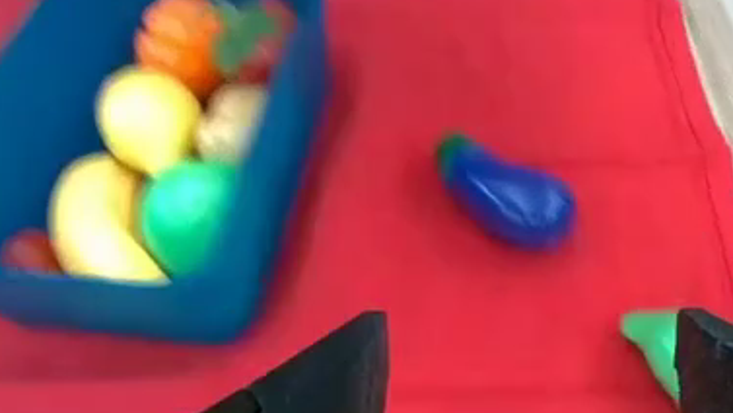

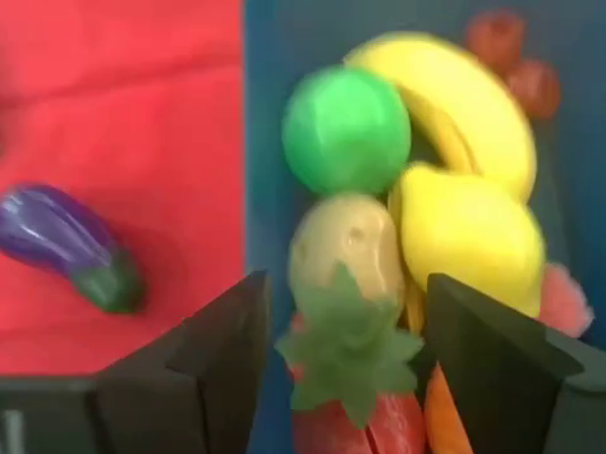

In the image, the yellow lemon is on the right.
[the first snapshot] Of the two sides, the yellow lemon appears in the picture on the left.
